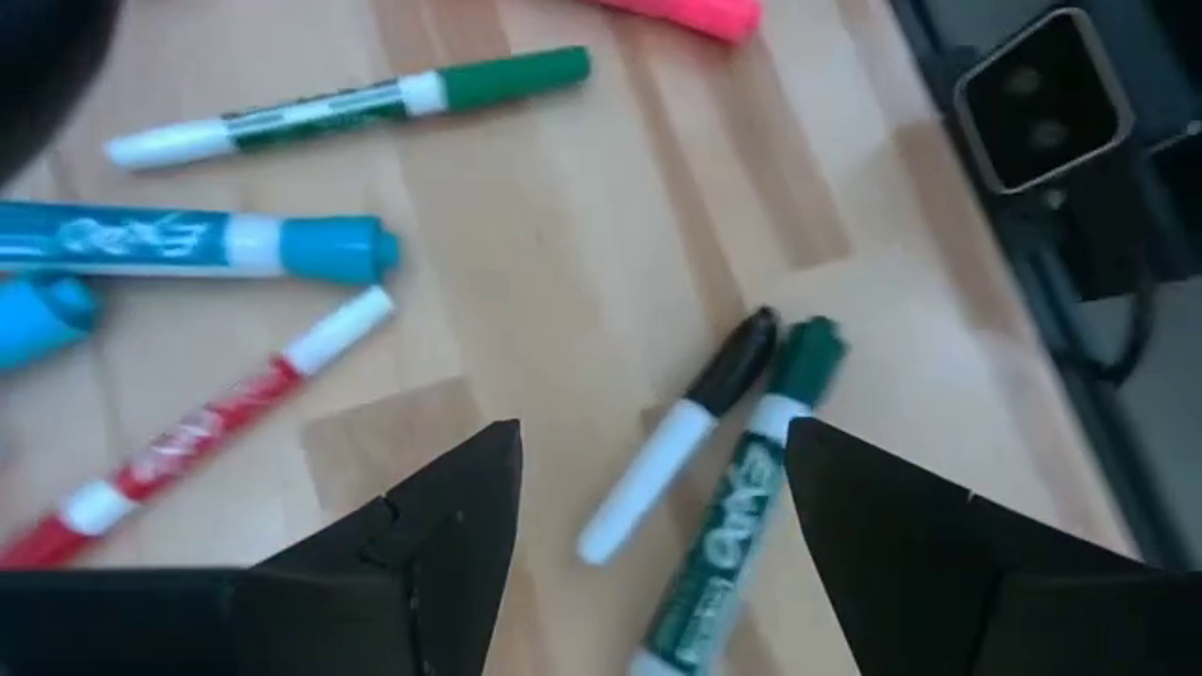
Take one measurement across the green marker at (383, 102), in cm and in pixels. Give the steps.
Physical span: about 13.5 cm
Opposite edges: (110, 153), (588, 64)
Apparent span = sqrt((588 - 110)^2 + (153 - 64)^2) = 486 px
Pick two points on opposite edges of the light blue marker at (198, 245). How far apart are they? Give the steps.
Physical span: about 1.6 cm
Opposite edges: (198, 274), (200, 211)
Apparent span = sqrt((200 - 198)^2 + (274 - 211)^2) = 63 px
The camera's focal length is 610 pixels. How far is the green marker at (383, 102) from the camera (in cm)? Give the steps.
Distance = focal length * physical span / apparent span = 610 * 13.5 / 486 = 16.9 cm
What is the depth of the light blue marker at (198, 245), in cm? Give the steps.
Distance = focal length * physical span / apparent span = 610 * 1.6 / 63 = 15.5 cm
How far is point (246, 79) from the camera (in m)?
0.18
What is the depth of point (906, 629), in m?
0.07
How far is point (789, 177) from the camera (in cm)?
20.2
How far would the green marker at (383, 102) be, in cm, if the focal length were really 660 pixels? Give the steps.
Distance = focal length * physical span / apparent span = 660 * 13.5 / 486 = 18.3 cm
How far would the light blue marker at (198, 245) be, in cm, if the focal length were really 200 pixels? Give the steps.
Distance = focal length * physical span / apparent span = 200 * 1.6 / 63 = 5.1 cm
